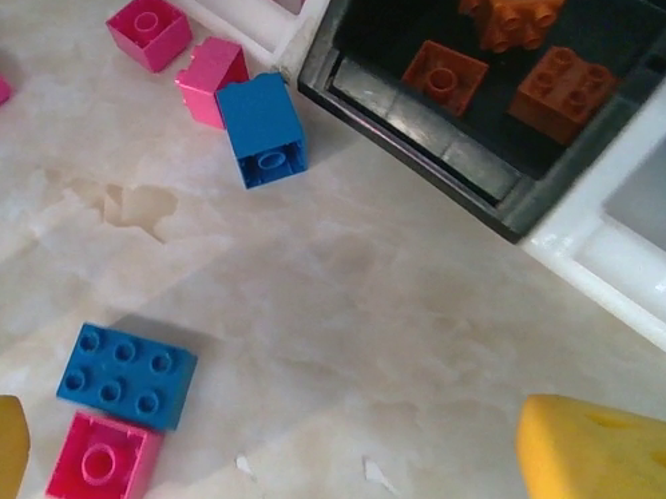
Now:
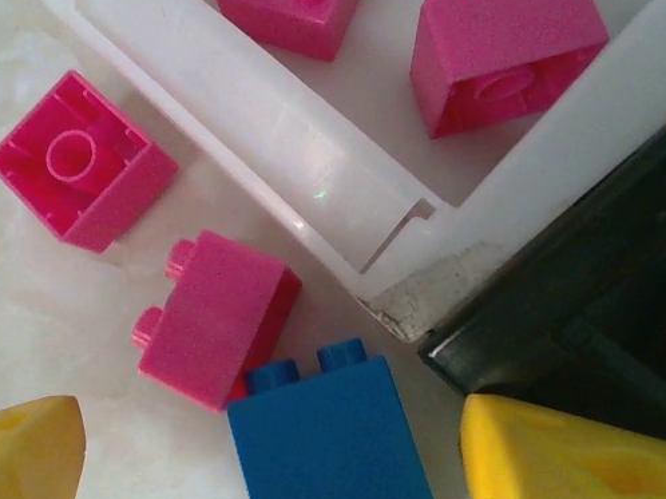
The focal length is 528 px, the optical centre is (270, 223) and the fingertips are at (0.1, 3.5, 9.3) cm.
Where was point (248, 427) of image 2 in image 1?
[223, 99]
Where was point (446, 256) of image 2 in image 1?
[297, 32]
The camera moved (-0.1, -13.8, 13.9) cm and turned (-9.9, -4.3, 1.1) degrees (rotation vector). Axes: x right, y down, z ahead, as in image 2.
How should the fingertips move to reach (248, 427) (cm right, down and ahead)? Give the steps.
Match in image 1: (223, 99)
Lens distortion: small
With the camera's turn undone = (223, 99) rotated by (9.9, 4.3, -1.1) degrees = (258, -1)
Parallax in y = -1 - 427 = -428 px
Pixels from centre = -1 - 223 = -224 px
Depth = (focal length * move down - pixels from centre * move ahead) / parallax = (528 * (-13.8) - (-224) * 13.9) / (-428) = (-7286.4 - (-3113.6)) / (-428) = -4172.8 / (-428) = 9.7 cm
Right of the camera = (x - centre x) * depth / focal length = (248 - 270) * 9.7 / 528 = -0.4 cm
Down from the camera = (y - centre y) * depth / focal length = (427 - 223) * 9.7 / 528 = 3.7 cm
Offset = (right, down, depth) - fingertips = (-0.4, 3.7, 9.7) - (0.1, 3.5, 9.3) = (-0.5, 0.2, 0.4) cm
Is that point where the fingertips would close? yes
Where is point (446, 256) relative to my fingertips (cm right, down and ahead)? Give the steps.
Match in image 1: (297, 32)
Lens distortion: small
With the camera's turn undone = (297, 32) rotated by (9.9, 4.3, -1.1) degrees = (336, -82)
Parallax in y = -82 - 256 = -338 px
Pixels from centre = -82 - 223 = -305 px
Depth = (focal length * move down - pixels from centre * move ahead) / parallax = (528 * (-13.8) - (-305) * 13.9) / (-338) = (-7286.4 - (-4239.5)) / (-338) = -3046.9 / (-338) = 9.0 cm
Right of the camera = (x - centre x) * depth / focal length = (446 - 270) * 9.0 / 528 = 3.0 cm
Down from the camera = (y - centre y) * depth / focal length = (256 - 223) * 9.0 / 528 = 0.6 cm
Offset = (right, down, depth) - fingertips = (3.0, 0.6, 9.0) - (0.1, 3.5, 9.3) = (2.9, -2.9, -0.3) cm
Is that point where the fingertips would close? no
